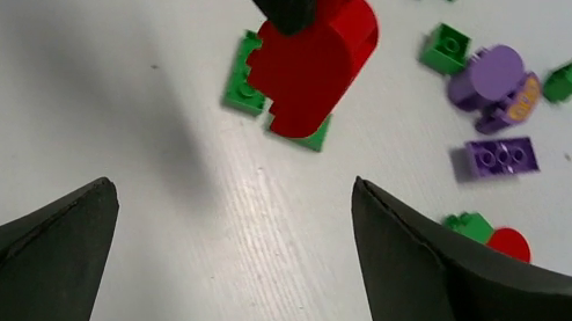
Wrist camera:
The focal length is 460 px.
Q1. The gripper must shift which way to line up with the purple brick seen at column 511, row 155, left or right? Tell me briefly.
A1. Right.

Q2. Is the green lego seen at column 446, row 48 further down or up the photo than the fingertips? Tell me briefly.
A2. The green lego seen at column 446, row 48 is further up in the photo.

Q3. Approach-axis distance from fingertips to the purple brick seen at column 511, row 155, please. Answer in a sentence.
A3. I'd say 14.9 centimeters.

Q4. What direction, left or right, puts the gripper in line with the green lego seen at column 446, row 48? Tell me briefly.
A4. Hmm, right.

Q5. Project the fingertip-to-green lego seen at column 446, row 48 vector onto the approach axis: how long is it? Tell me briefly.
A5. The green lego seen at column 446, row 48: 23.1 centimeters.

